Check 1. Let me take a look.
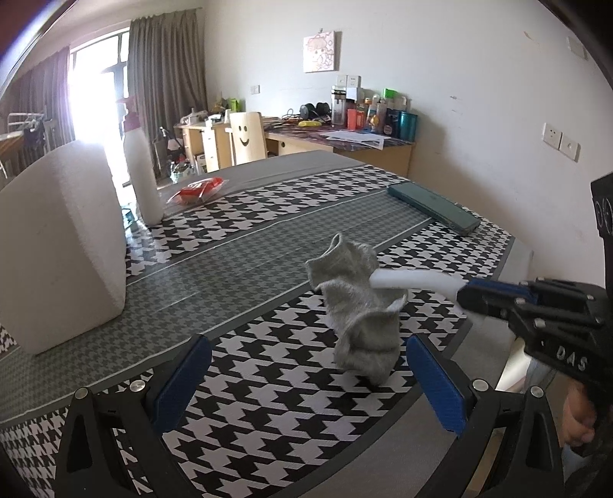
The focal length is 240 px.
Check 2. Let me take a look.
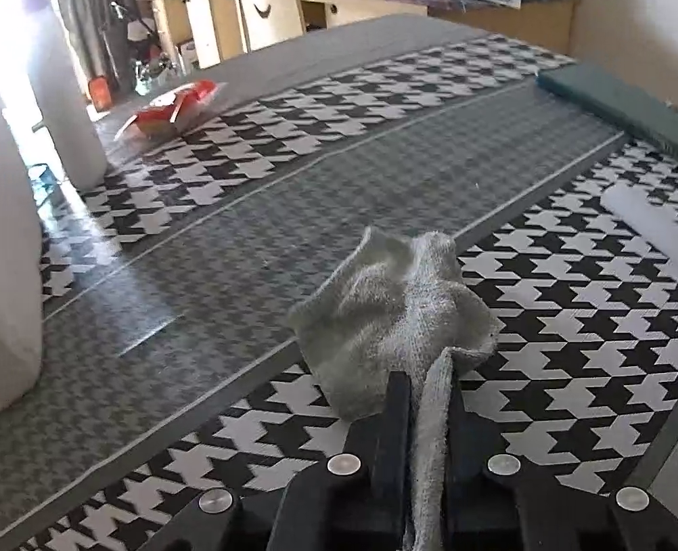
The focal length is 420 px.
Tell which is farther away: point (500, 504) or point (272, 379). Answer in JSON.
{"value": "point (272, 379)"}
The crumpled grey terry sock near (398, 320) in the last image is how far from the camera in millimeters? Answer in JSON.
{"value_mm": 144}
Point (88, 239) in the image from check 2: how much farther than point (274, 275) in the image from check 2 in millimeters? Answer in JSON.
{"value_mm": 46}
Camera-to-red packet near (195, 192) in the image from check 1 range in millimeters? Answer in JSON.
{"value_mm": 330}
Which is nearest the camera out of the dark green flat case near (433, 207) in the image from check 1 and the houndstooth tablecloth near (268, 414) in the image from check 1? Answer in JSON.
{"value": "houndstooth tablecloth"}
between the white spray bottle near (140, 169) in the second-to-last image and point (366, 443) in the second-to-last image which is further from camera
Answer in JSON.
{"value": "white spray bottle near (140, 169) in the second-to-last image"}
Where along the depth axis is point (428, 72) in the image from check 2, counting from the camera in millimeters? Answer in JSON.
{"value_mm": 347}
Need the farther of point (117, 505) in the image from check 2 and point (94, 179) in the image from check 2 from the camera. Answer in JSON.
{"value": "point (94, 179) in the image from check 2"}
